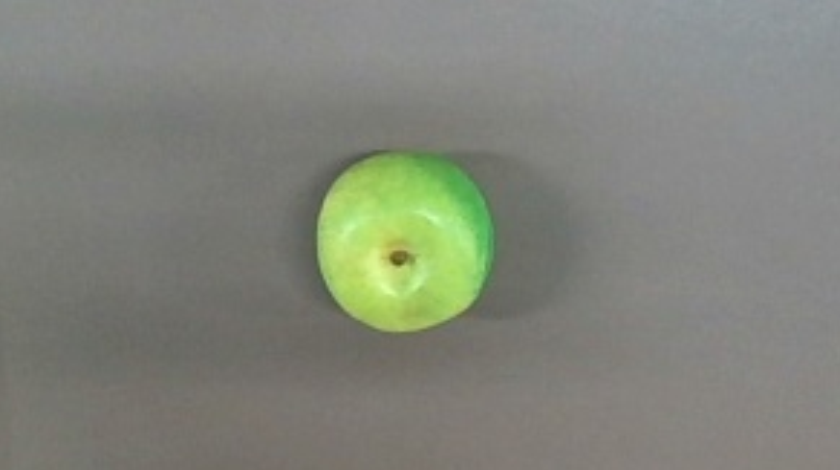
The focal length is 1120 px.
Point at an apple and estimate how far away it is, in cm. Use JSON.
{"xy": [402, 226], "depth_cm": 48.2}
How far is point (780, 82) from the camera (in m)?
0.53
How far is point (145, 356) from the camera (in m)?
0.57
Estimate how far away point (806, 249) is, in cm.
55.0
